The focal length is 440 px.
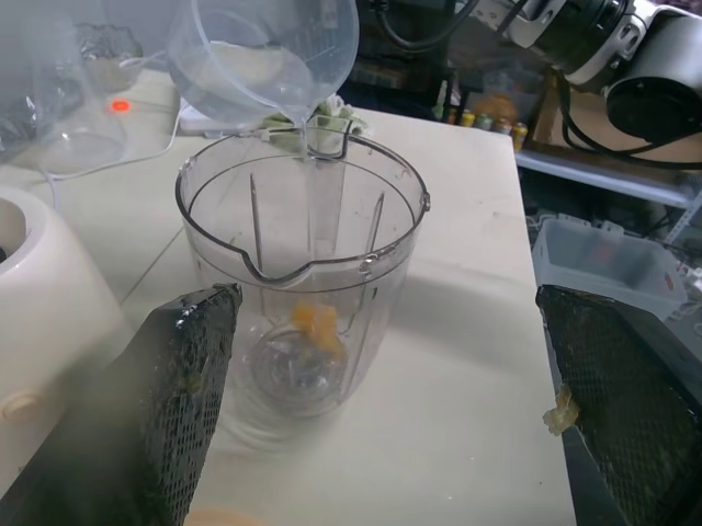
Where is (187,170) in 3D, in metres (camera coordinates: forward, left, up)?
(0.215, 0.081, 0.047)

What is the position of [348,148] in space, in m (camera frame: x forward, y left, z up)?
(0.265, 0.001, 0.071)

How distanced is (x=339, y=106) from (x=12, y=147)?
439 millimetres

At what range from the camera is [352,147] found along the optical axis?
0.26 metres

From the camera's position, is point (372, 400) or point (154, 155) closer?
point (372, 400)

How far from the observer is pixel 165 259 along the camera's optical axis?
42.1 centimetres

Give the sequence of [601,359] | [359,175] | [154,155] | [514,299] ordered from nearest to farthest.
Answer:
[601,359] < [359,175] < [514,299] < [154,155]

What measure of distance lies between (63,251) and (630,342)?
10.34 inches

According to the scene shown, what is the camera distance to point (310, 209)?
11.58 inches

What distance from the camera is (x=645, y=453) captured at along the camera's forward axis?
0.07m

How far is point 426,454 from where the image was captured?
303 mm

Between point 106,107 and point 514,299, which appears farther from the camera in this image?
point 106,107

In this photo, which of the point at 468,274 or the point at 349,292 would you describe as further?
the point at 468,274

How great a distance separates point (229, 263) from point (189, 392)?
4.68 inches

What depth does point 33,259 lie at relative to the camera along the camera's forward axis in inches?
8.50

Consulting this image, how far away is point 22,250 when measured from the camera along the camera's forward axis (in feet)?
0.71

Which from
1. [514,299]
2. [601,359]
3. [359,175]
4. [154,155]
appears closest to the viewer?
[601,359]

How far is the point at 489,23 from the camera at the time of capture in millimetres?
302

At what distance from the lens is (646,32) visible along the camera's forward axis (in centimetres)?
28.8

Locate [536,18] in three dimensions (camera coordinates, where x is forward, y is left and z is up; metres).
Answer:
(0.287, -0.127, 0.166)

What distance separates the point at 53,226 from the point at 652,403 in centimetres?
27.7

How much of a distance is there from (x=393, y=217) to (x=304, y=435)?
16.9 centimetres

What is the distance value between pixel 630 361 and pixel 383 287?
15.1 centimetres
